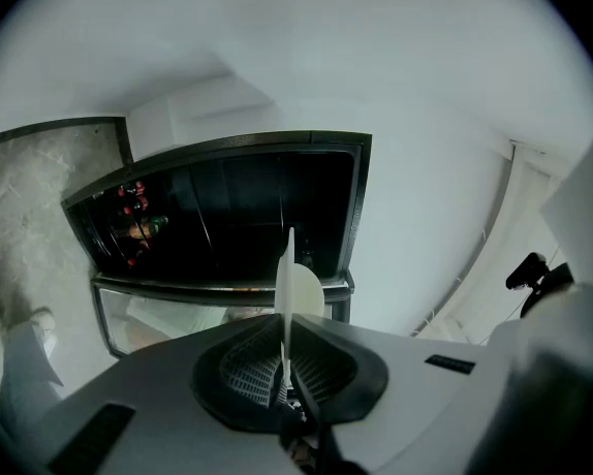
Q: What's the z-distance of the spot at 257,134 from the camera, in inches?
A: 8.6 in
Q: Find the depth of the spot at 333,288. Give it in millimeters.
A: 371 mm
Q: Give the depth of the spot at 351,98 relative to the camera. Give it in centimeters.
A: 49.0 cm
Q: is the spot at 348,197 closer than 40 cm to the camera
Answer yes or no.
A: yes
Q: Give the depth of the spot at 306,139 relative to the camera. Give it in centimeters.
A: 22.7 cm
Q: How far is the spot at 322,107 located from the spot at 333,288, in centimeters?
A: 65.5 cm
